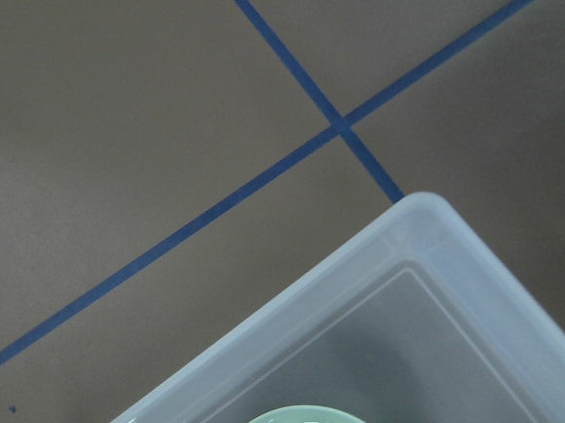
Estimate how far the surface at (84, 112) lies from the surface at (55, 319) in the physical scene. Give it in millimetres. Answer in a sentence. Going straight from the surface at (55, 319) to the surface at (84, 112) covers 189 millimetres.
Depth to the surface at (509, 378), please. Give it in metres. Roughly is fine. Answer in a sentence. The surface at (509, 378) sits 0.31 metres from the camera.
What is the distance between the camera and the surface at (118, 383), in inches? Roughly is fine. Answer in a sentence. Relative to the camera, the surface at (118, 383) sits at a depth of 14 inches.
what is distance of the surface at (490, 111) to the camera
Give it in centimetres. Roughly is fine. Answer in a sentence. Along the camera's viewing axis, the surface at (490, 111) is 36 centimetres out.
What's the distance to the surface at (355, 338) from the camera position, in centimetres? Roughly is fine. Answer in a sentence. The surface at (355, 338) appears at a camera distance of 33 centimetres.
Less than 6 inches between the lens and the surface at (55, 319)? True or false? False.
